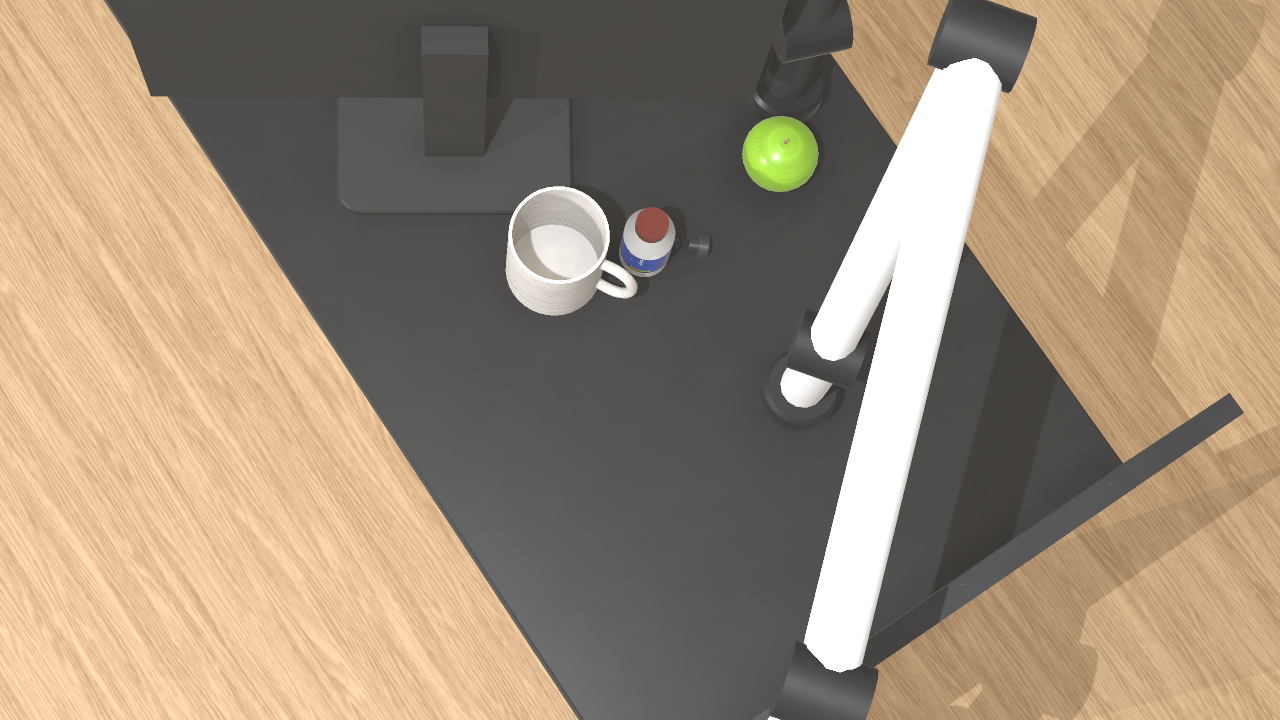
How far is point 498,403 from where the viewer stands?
2157 millimetres

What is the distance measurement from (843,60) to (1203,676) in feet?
3.08

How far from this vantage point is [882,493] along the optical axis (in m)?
1.57

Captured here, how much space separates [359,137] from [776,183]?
39.2cm

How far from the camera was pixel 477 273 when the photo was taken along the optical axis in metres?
2.18

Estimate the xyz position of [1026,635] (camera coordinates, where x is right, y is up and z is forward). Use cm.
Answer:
(49.5, -35.3, 300.3)

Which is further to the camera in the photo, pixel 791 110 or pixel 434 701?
pixel 434 701

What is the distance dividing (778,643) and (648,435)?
224 millimetres

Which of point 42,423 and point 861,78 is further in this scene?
point 861,78

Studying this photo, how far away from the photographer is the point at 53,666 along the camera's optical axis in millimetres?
2899

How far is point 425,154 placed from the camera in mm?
2189

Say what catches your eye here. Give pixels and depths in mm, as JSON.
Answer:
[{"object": "bottle", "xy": [647, 242], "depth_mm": 2113}]

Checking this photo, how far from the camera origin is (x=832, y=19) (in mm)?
2052

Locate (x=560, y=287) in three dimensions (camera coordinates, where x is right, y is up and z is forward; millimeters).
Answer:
(-71, 64, 2082)

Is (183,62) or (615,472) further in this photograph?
(615,472)

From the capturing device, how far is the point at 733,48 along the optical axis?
6.595 ft

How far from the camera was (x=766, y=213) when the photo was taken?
2.22 m

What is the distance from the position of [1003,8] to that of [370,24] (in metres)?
0.58
